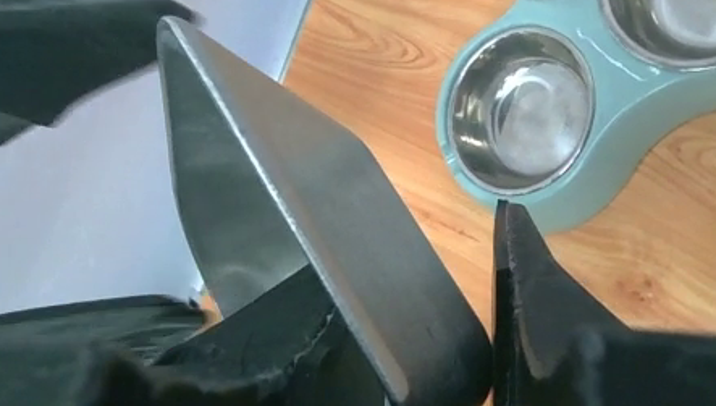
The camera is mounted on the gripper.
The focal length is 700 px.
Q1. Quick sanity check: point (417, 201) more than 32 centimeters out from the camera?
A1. Yep.

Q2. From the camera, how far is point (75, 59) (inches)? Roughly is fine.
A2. Looks like 6 inches.

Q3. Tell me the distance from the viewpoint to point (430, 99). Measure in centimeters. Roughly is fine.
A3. 58 centimeters from the camera.

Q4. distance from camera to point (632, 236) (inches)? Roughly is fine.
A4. Estimated at 18 inches.

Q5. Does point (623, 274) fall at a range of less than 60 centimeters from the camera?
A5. Yep.

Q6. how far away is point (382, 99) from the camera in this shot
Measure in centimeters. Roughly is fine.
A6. Roughly 62 centimeters.

